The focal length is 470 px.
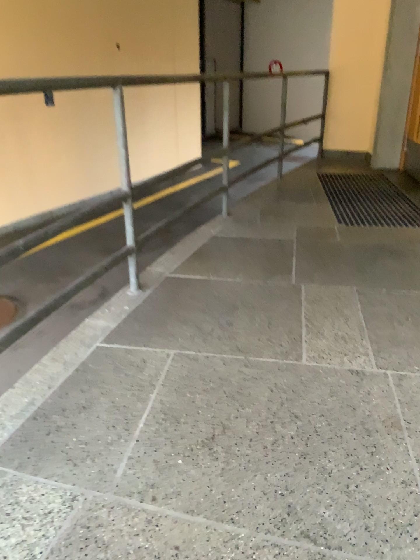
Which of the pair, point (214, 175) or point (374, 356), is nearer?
point (374, 356)

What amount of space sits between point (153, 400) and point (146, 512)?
16.3 inches

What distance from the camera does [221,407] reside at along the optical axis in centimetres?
145

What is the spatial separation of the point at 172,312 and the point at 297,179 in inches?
103

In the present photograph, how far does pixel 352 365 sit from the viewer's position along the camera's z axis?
165cm

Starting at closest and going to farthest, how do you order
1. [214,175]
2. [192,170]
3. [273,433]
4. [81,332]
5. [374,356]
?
[273,433] < [374,356] < [81,332] < [192,170] < [214,175]

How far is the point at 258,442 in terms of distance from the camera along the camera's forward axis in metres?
1.31

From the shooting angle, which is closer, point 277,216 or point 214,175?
point 214,175

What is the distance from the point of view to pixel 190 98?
2.48 meters

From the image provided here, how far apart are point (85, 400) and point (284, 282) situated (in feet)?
3.81

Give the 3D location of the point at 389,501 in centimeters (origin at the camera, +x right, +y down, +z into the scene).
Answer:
(43, 54, 112)

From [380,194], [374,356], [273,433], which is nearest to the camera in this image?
[273,433]

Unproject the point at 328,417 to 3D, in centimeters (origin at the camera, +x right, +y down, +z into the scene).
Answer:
(35, 43, 140)

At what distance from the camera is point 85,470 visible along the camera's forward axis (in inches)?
48.0

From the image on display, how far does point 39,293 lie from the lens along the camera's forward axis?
4.46 metres

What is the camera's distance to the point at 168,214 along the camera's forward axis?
2.50 metres

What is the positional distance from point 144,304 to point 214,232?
1065mm

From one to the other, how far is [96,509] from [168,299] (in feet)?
3.62

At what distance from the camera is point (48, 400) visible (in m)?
1.49

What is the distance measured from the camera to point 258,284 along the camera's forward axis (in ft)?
7.43

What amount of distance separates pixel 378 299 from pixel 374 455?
982mm

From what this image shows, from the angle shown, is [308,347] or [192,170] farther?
[192,170]

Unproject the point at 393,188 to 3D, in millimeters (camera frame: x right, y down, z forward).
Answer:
(1611, -748, 4090)
